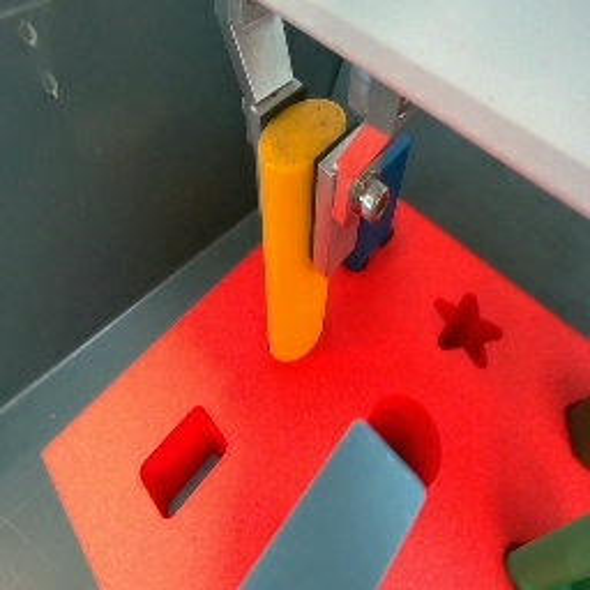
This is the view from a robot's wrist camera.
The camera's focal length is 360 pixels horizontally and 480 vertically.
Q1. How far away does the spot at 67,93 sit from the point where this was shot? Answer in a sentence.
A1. The distance from the camera to the spot at 67,93 is 19.8 cm.

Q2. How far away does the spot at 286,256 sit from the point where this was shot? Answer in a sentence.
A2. The distance from the camera to the spot at 286,256 is 14.1 cm.

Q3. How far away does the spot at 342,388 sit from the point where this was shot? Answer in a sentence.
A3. The distance from the camera to the spot at 342,388 is 18.1 cm.

